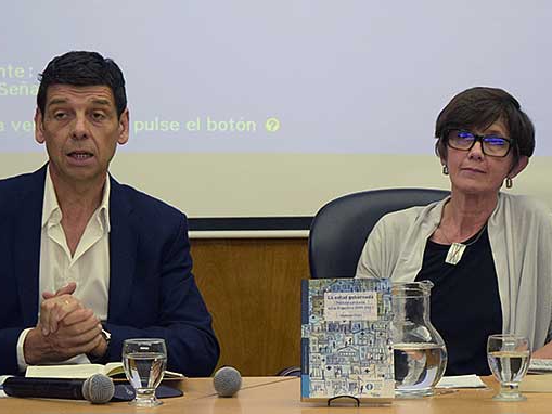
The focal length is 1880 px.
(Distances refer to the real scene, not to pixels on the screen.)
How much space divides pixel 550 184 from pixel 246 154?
1044mm

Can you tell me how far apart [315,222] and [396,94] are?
4.48 ft

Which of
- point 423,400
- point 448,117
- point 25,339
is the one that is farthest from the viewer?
point 448,117

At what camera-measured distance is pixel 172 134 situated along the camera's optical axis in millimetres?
6254

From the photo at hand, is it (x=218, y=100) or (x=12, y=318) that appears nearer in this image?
(x=12, y=318)

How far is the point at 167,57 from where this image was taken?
6.25m

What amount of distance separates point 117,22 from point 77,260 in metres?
1.87

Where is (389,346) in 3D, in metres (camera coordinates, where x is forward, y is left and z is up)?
(3.26, -0.20, -0.24)

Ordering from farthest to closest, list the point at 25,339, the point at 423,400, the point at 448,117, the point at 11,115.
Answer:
the point at 11,115 → the point at 448,117 → the point at 25,339 → the point at 423,400

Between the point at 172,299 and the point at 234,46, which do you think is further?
the point at 234,46

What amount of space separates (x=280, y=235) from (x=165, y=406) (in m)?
3.03

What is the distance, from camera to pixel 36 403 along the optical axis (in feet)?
11.0

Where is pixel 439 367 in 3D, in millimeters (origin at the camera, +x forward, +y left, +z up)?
(3516, -306, -301)

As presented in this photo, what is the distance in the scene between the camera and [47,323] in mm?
3932

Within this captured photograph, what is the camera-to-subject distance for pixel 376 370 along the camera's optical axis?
3.25 metres

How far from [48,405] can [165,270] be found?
1.31m

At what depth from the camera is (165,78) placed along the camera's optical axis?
6.25 m

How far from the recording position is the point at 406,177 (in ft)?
20.8

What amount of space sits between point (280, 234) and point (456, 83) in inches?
30.7

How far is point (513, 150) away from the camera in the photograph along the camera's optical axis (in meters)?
4.97

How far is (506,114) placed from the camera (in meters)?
4.96

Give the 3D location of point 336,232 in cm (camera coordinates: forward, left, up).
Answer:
(506, -16, -7)

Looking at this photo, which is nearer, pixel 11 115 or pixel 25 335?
pixel 25 335
